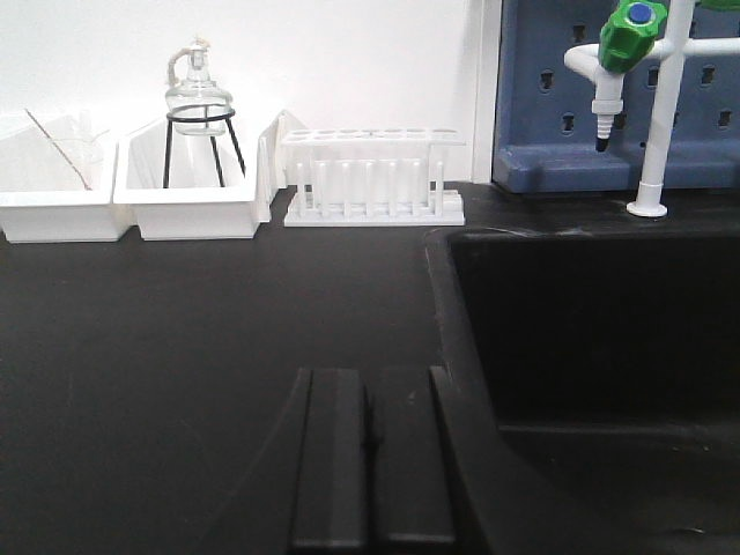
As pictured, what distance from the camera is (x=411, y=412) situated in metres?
0.102

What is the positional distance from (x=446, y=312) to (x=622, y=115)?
0.455 m

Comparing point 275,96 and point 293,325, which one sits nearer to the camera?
point 293,325

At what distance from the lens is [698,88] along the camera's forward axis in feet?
2.465

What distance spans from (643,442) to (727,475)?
91 mm

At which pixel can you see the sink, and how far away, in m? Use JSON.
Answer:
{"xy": [579, 325], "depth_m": 0.678}

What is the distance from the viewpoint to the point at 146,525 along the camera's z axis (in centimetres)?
30.6

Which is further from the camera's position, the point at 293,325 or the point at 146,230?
the point at 146,230

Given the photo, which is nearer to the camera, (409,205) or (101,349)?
(101,349)

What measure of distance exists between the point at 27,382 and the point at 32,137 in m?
0.409

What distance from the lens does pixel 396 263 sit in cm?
59.0

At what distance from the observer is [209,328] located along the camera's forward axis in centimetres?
48.4

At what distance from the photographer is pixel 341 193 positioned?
0.708 m

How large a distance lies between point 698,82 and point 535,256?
1.134 feet

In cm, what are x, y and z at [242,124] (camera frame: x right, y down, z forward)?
(-17.5, -18.5, 79.3)

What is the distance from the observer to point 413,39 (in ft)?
2.498

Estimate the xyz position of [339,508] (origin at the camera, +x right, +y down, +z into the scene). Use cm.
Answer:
(-0.4, 3.4, 7.7)

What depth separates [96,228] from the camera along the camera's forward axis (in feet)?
2.156
